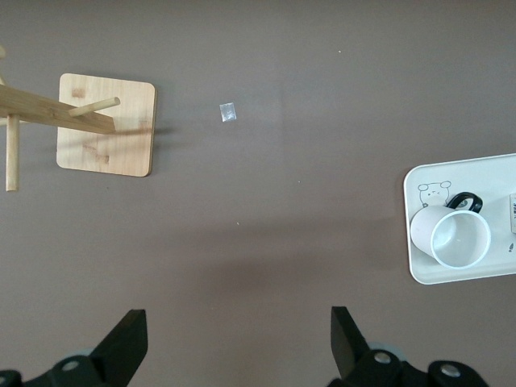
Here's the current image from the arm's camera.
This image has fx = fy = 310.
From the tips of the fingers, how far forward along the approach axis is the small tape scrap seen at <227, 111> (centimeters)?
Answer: 39.1
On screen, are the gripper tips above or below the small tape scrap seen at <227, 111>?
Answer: below
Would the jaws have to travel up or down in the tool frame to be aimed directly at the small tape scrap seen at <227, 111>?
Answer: up
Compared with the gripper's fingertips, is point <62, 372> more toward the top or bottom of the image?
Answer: bottom
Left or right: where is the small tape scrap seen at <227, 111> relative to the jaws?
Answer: left
